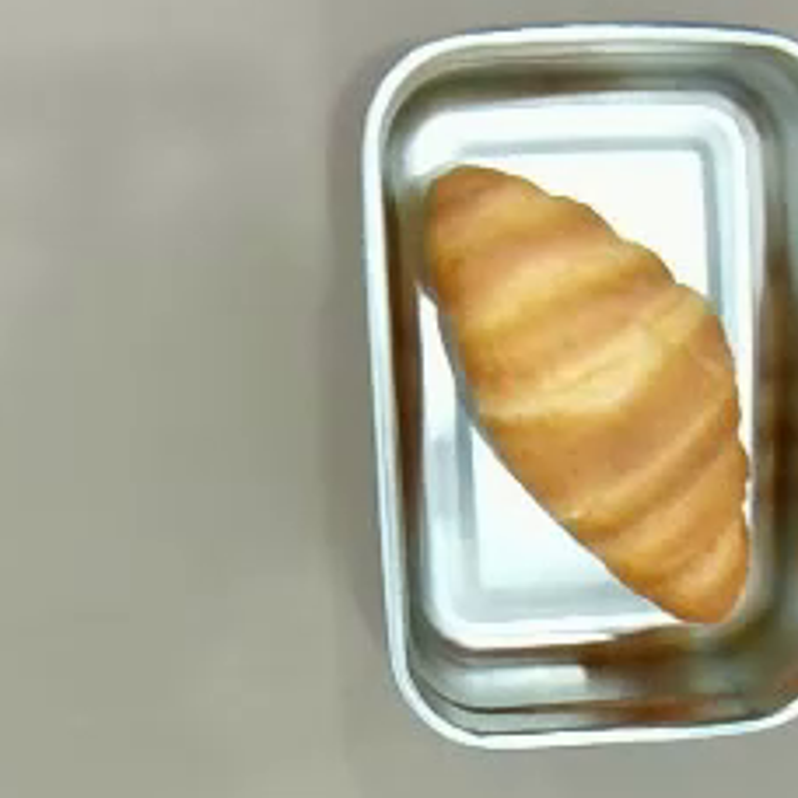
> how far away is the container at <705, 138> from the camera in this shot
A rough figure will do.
0.34 metres
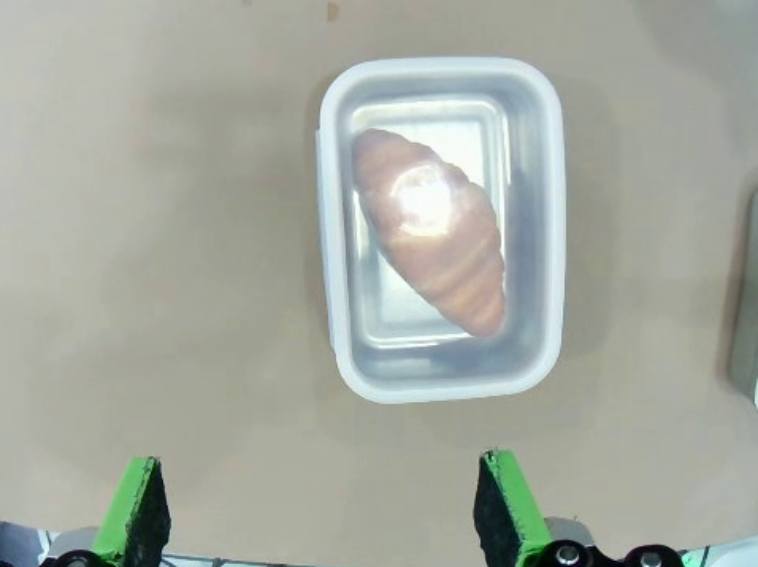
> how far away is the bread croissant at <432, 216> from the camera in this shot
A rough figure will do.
0.31 metres
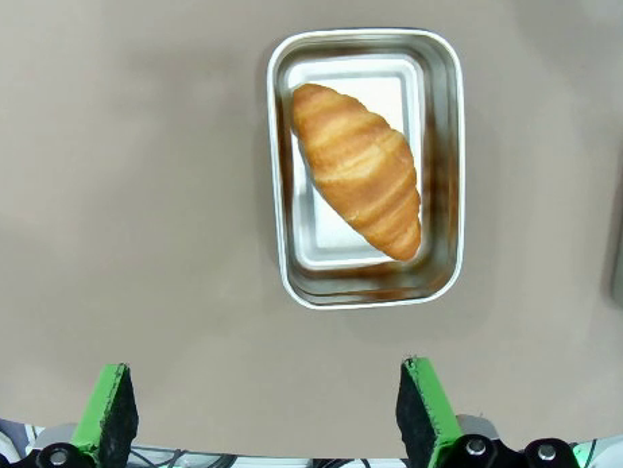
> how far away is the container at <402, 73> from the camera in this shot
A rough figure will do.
0.33 metres
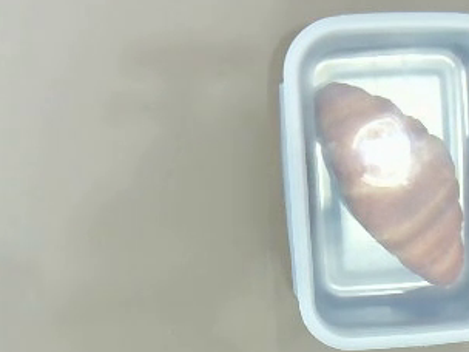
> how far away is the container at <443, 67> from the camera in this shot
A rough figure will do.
0.33 metres
